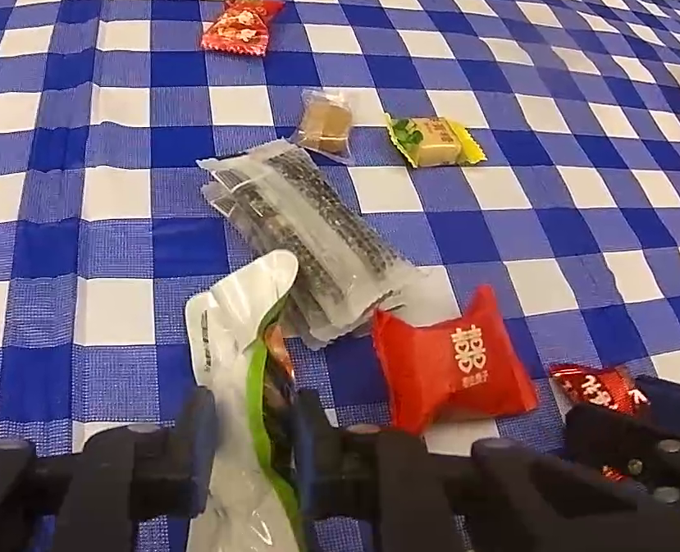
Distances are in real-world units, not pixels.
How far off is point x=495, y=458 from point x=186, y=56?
roughly 255 millimeters
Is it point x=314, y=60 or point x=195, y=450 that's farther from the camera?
point x=314, y=60
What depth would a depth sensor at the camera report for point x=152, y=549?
roughly 152 millimeters
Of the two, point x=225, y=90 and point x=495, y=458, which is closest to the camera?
point x=495, y=458
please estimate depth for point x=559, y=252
roughly 258 millimeters
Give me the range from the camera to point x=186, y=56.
roughly 284 millimeters
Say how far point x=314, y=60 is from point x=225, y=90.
roughly 55 millimeters
